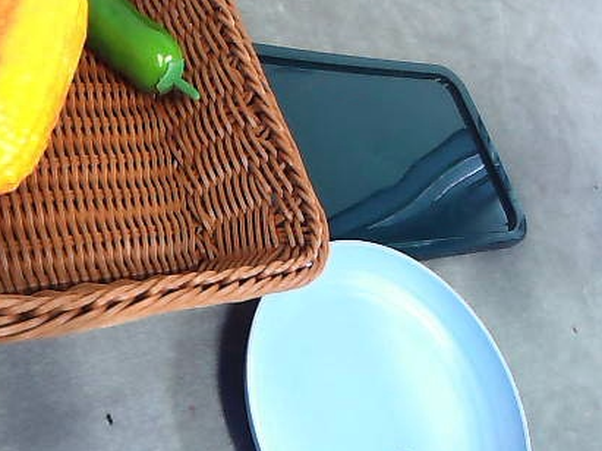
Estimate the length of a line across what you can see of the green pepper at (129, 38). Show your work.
Real size ≈ 3.2 cm
Opposite edges: (109, 64), (147, 16)
Size in the image = √((147 - 109)² + (64 - 16)²) = 61 px
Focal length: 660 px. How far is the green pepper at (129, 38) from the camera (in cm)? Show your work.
Distance = focal length · real size / size in the image = 660 · 3.2 / 61 = 34.6 cm
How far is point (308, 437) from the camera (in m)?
0.359
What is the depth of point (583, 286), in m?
0.560
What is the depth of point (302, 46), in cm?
49.0
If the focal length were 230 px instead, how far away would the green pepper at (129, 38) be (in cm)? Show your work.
Distance = focal length · real size / size in the image = 230 · 3.2 / 61 = 12.1 cm
